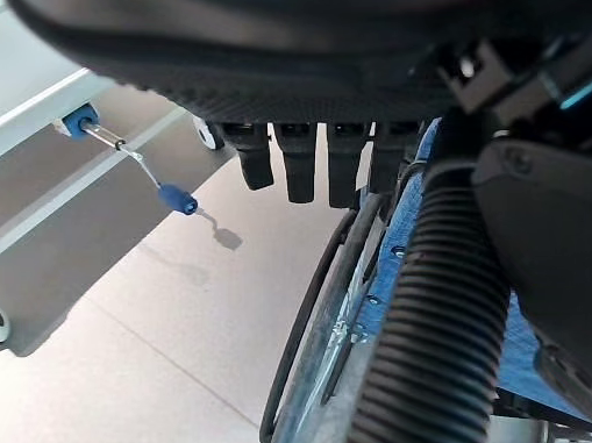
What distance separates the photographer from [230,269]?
79.4cm

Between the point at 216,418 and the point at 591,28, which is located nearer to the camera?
the point at 591,28

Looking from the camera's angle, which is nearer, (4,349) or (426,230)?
(426,230)

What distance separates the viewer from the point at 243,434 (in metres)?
0.613

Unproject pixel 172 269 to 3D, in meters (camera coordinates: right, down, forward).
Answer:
(-0.267, 0.106, 0.799)

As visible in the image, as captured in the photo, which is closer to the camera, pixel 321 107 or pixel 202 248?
pixel 321 107

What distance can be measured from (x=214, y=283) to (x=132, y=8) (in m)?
0.760

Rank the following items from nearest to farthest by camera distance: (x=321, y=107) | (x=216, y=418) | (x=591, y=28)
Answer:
(x=591, y=28) < (x=321, y=107) < (x=216, y=418)

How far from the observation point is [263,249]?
0.820 m

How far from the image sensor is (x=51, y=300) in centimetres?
76.7

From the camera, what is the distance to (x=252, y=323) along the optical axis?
28.37 inches

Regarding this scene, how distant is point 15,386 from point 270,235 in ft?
1.799

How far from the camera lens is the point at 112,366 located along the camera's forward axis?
689 millimetres

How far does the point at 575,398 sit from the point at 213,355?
700mm

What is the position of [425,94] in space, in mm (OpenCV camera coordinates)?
(24, -24, 65)

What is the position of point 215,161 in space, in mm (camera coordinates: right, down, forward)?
(-213, -161, 987)

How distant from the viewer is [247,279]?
30.58 inches

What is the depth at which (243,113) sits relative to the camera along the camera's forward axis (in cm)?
8.1

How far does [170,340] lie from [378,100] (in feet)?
2.425

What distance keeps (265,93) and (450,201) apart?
0.129ft

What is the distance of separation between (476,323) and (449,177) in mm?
28

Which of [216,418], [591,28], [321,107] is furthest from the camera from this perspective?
[216,418]

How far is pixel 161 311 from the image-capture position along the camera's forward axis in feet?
2.443
